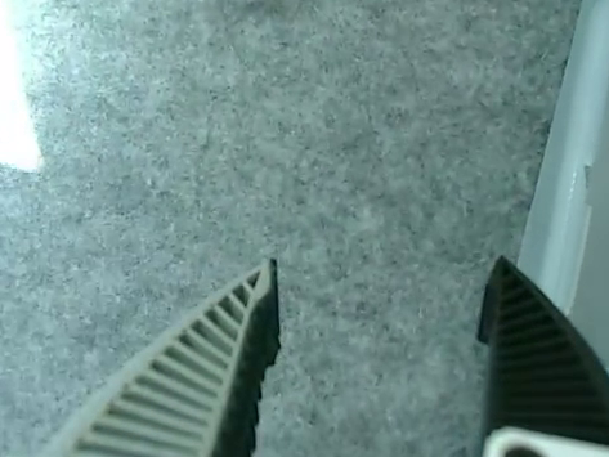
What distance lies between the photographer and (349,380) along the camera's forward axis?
0.219 metres

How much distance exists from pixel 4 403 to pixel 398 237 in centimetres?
15.9

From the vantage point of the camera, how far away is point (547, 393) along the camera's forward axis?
0.290 ft

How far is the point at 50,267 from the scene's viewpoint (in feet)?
0.749

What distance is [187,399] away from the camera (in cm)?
9.2

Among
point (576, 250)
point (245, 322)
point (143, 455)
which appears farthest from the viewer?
point (576, 250)

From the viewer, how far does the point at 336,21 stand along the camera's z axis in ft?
0.739

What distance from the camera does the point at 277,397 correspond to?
0.220 m

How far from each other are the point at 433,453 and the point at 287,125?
134mm

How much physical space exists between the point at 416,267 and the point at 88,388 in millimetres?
130

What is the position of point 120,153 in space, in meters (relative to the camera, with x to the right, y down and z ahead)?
(-0.071, -0.029, 0.229)

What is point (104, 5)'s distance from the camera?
23.2cm

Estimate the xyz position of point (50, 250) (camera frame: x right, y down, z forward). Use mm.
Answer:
(-96, 8, 229)

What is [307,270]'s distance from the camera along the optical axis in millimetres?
222

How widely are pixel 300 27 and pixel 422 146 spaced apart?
67 mm

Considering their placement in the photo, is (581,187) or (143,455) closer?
(143,455)

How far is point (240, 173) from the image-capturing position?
0.739 feet

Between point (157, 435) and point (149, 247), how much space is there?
14.8 centimetres

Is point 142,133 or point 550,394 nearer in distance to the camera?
point 550,394

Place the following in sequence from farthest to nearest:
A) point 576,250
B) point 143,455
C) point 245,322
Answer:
point 576,250 > point 245,322 > point 143,455

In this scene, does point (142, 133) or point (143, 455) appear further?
point (142, 133)

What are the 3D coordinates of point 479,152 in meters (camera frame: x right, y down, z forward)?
(0.067, -0.029, 0.219)

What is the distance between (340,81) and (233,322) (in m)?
0.139
